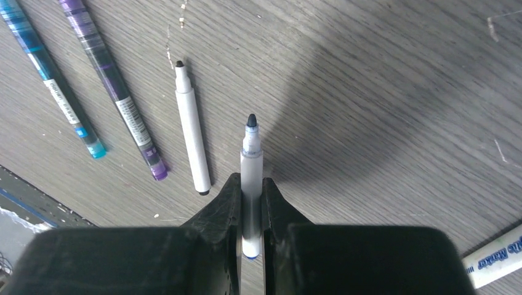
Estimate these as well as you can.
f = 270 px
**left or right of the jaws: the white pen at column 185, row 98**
left

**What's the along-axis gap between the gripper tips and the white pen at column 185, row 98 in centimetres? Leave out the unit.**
2.2

